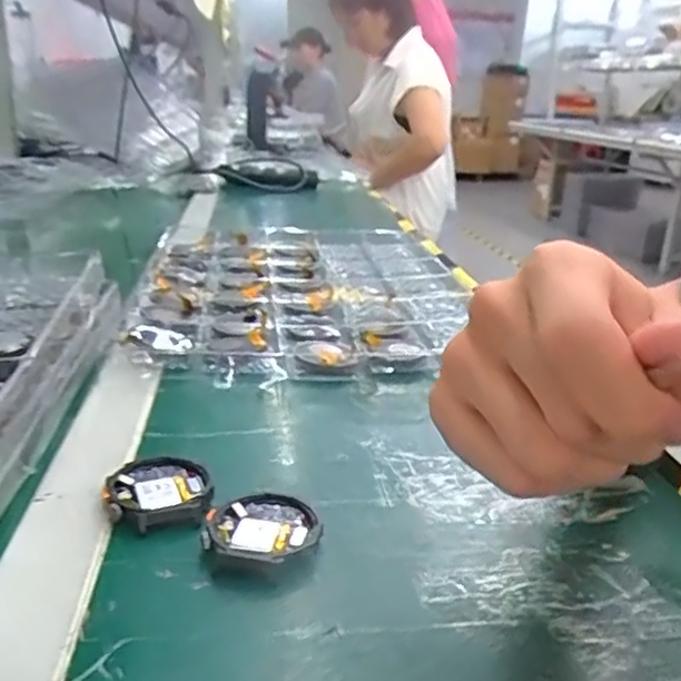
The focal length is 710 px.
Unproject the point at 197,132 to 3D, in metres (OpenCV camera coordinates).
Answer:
(-0.328, -0.476, 1.619)

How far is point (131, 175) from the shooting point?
4.048 ft

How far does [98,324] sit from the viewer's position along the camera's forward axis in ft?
1.674

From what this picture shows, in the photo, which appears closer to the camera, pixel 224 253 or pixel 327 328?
pixel 327 328

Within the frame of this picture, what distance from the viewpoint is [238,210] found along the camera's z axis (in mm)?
1277

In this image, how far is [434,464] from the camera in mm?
384

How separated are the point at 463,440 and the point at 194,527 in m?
0.145

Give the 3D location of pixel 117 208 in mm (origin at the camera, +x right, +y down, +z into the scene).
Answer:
(-378, -224, 1196)

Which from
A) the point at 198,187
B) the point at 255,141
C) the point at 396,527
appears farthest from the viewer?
the point at 255,141

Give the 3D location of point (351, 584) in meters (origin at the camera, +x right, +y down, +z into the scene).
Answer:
(0.004, 0.099, 0.285)

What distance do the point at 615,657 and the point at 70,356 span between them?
1.158 ft

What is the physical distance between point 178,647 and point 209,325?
32.6 centimetres

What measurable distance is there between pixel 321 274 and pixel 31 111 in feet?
4.139

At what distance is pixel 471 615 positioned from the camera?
0.889 feet

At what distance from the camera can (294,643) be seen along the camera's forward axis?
253mm

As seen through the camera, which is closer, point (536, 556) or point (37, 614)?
point (37, 614)

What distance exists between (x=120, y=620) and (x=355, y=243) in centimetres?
63.7

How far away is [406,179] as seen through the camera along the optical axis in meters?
1.952

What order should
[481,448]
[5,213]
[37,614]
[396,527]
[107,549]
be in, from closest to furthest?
1. [481,448]
2. [37,614]
3. [107,549]
4. [396,527]
5. [5,213]

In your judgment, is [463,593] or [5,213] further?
[5,213]

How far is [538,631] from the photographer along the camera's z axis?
266 millimetres

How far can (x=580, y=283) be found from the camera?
198 mm

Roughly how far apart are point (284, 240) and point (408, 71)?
1.312 metres
